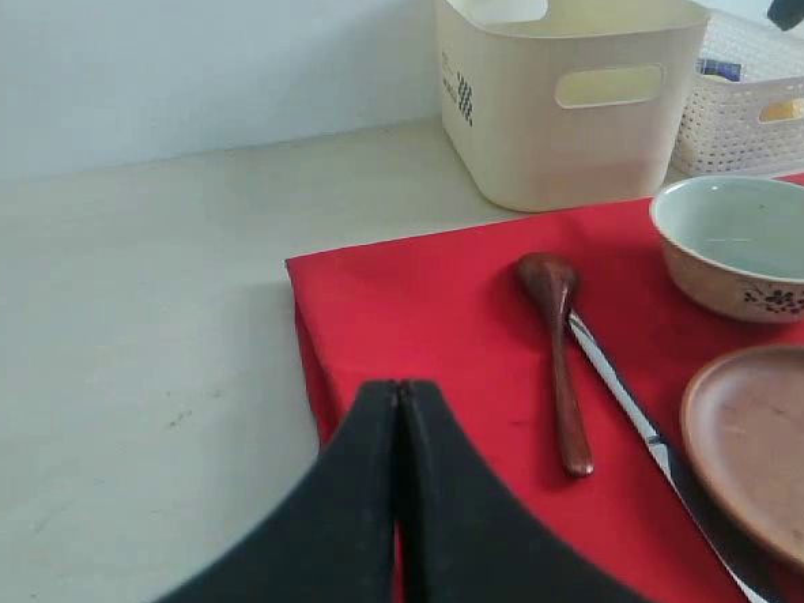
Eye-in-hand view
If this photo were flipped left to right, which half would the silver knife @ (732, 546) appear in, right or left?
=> Left.
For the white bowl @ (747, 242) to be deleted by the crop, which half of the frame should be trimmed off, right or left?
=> Right.
